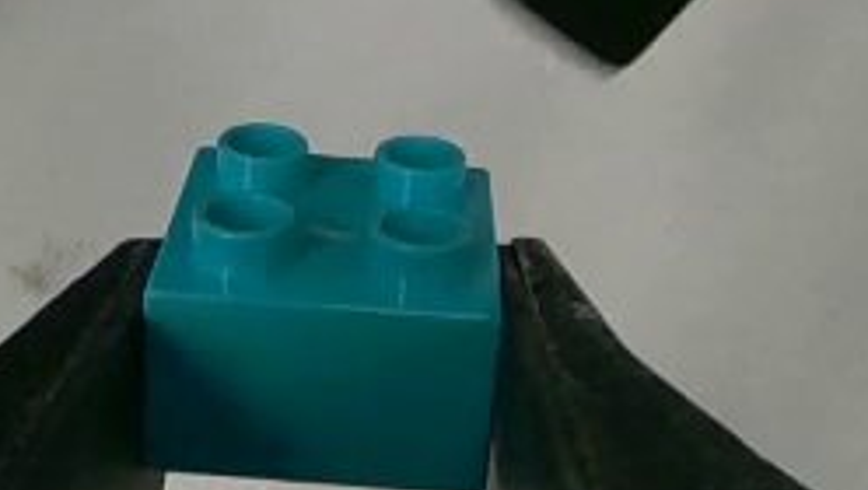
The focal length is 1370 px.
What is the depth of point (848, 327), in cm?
33.8
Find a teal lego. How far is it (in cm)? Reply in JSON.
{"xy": [327, 288], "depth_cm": 12.1}
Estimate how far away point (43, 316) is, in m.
0.118
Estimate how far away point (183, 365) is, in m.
0.122
